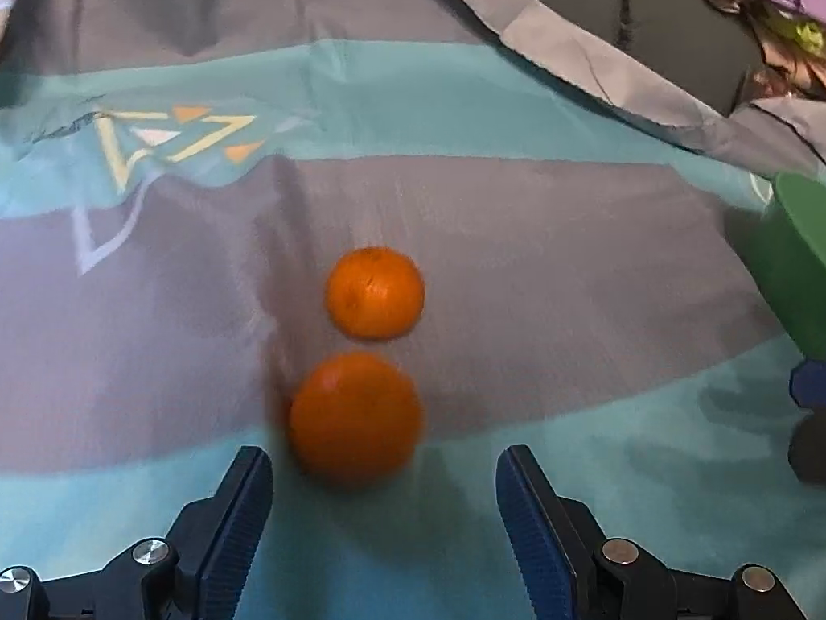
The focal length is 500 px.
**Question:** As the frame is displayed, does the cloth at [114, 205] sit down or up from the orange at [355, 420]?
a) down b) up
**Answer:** b

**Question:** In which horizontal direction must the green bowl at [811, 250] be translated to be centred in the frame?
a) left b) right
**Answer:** a

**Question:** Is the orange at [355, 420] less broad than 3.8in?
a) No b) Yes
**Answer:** b

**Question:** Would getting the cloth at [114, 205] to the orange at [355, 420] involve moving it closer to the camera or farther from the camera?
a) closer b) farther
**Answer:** a

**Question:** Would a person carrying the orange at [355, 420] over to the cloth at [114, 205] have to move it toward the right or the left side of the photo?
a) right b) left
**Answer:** b

